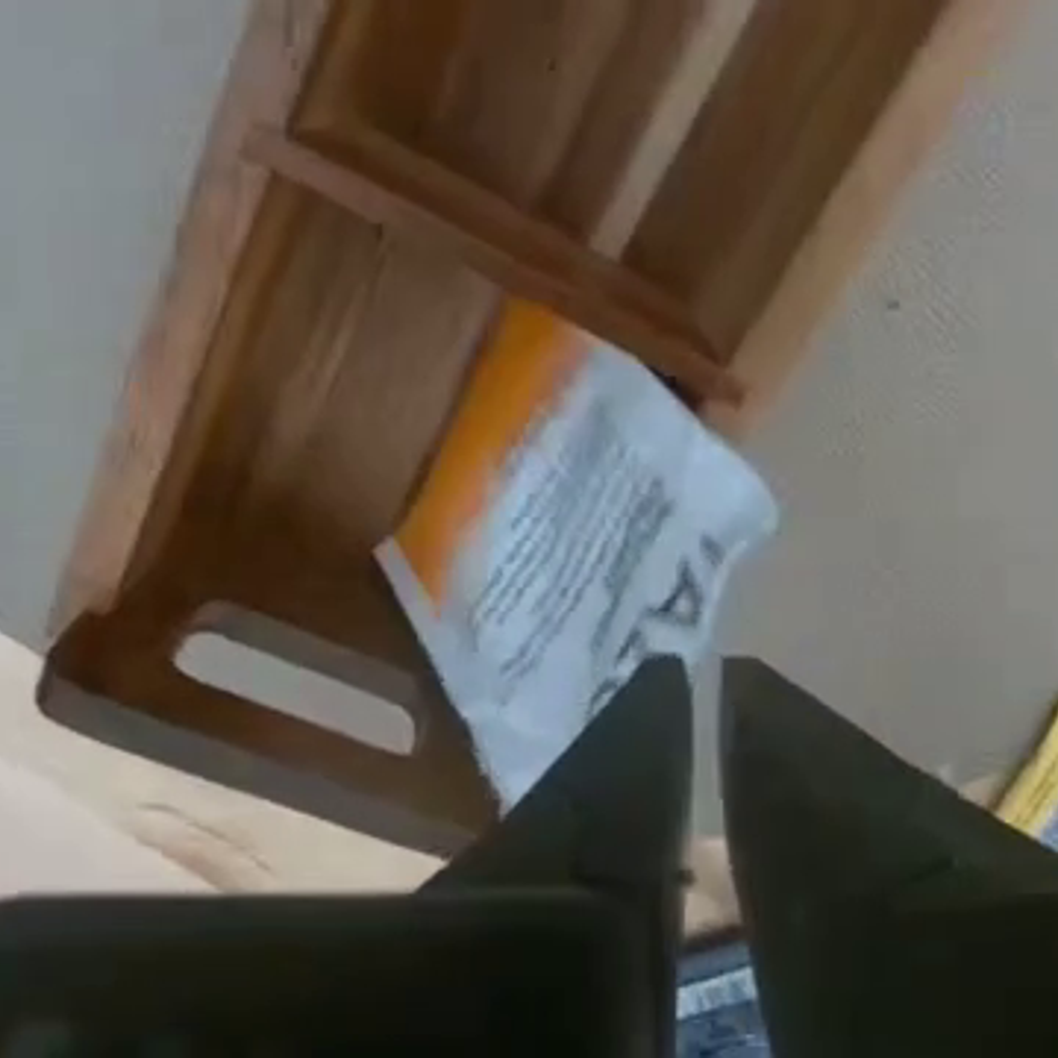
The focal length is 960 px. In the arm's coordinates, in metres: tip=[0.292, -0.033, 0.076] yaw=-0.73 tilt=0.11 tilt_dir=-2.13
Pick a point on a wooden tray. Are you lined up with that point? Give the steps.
Wooden tray: at (633, 160)
Going straight down, the gripper lands at: (702, 639)
Offset right in the image ~ -0.008 m
Offset up in the image ~ 0.051 m
Image right, in the arm's axes = (cos(yaw), sin(yaw)) = (cos(-0.73), sin(-0.73)) = (0.745, -0.667)
Image up, in the arm's axes = (-sin(yaw), cos(yaw)) = (0.667, 0.745)
Move = offset right * image right + offset up * image up = -0.008 * (0.745, -0.667) + 0.051 * (0.667, 0.745) = (0.028, 0.043) m
New position = tip + move = (0.292, -0.033) + (0.028, 0.043) = (0.320, 0.010) m
Distance to move = sqrt(0.028**2 + 0.043**2) = 0.051 m
Lined up (within 0.02 m)? 0.051 >= 0.02, so no
